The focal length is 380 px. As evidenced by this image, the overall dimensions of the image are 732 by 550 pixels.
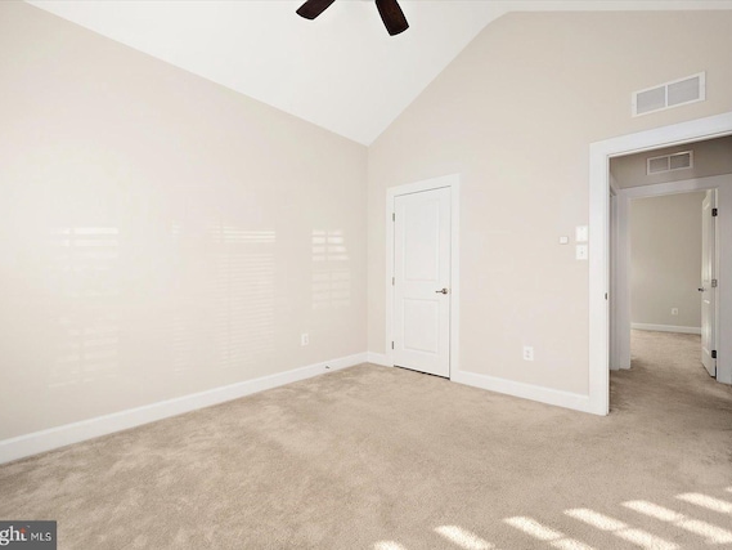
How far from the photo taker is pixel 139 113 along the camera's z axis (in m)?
2.93

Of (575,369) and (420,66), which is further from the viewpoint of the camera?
(420,66)

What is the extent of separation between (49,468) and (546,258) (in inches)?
149

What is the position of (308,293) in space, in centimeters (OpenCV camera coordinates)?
(-62, 19, 410)

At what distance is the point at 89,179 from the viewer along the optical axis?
8.88 feet

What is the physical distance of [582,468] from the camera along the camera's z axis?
84.1 inches

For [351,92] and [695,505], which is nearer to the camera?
[695,505]

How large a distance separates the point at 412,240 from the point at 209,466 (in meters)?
2.94

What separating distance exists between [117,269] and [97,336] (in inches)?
19.2

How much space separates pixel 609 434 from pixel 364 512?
1.86 m

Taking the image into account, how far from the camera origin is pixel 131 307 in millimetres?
2887

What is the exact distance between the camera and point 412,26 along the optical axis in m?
3.41

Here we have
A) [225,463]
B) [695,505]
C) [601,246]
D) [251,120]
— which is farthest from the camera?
[251,120]

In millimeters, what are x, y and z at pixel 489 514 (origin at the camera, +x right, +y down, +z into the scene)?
(581, 1121, 1751)

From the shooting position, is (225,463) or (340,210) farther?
(340,210)

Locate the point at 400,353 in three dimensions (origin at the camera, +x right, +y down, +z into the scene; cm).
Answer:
(42, 92, 443)

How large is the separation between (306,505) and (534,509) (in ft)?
3.61

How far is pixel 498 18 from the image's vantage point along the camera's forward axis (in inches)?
139

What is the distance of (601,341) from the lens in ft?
9.66

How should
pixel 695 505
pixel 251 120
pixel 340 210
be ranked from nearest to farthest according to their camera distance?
1. pixel 695 505
2. pixel 251 120
3. pixel 340 210

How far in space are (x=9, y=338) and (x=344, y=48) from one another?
10.9 ft

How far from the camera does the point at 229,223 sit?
11.3ft

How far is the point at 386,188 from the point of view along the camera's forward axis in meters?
4.54
